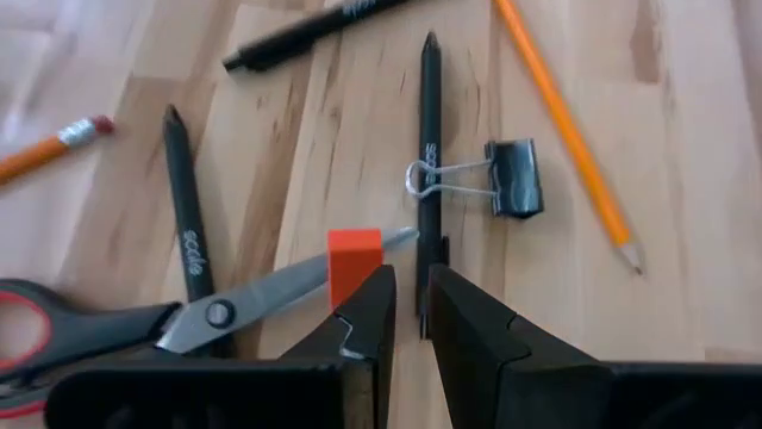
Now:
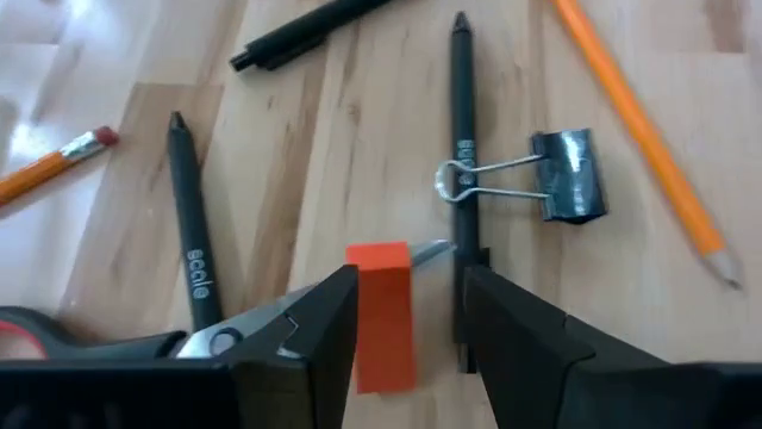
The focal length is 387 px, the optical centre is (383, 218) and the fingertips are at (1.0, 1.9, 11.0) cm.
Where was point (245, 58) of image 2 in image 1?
[237, 61]
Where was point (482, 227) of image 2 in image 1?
[443, 218]
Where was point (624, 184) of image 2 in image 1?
[558, 187]
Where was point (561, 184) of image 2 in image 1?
[507, 185]
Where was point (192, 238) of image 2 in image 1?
[186, 221]
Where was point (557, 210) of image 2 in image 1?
[503, 206]
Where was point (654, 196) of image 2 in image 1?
[582, 197]
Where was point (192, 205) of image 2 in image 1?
[186, 191]
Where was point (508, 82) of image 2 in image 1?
[470, 96]
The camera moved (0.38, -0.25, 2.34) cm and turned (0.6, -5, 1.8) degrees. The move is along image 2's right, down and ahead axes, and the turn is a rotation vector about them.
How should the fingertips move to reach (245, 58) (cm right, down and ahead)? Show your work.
Same point in image 1: (237, 61)
Lens distortion: small
Corrected for the turn = (237, 61) rotated by (-0.6, 5, -1.8) degrees = (270, 74)
Parallax in x = 270 - 245 = 25 px
Pixels from centre = 270 - 383 = -113 px
Depth = (focal length * move right - pixels from centre * move ahead) / parallax = (387 * 0.38 - (-113) * 2.34) / 25 = (147.06 - (-264.42)) / 25 = 411.48 / 25 = 16.5 cm
Right of the camera = (x - centre x) * depth / focal length = (245 - 383) * 16.5 / 387 = -5.9 cm
Down from the camera = (y - centre y) * depth / focal length = (58 - 218) * 16.5 / 387 = -6.8 cm
From the fingertips = (right, down, depth) - fingertips = (-5.9, -6.8, 16.5) - (1.0, 1.9, 11.0) = (-6.9, -8.7, 5.5) cm
Between the fingers? no
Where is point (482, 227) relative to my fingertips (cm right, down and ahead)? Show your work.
Same point in image 1: (443, 218)
Lens distortion: small
Corrected for the turn = (443, 218) rotated by (-0.6, 5, -1.8) degrees = (478, 220)
Parallax in y = 220 - 227 = -7 px, too small to triangulate
Estimated depth ~ 14.5 cm
Right of the camera = (x - centre x) * depth / focal length = (482 - 383) * 14.5 / 387 = 3.7 cm
Down from the camera = (y - centre y) * depth / focal length = (227 - 218) * 14.5 / 387 = 0.3 cm
From the fingertips = (right, down, depth) - fingertips = (3.7, 0.3, 14.5) - (1.0, 1.9, 11.0) = (2.7, -1.6, 3.5) cm
Between the fingers? no
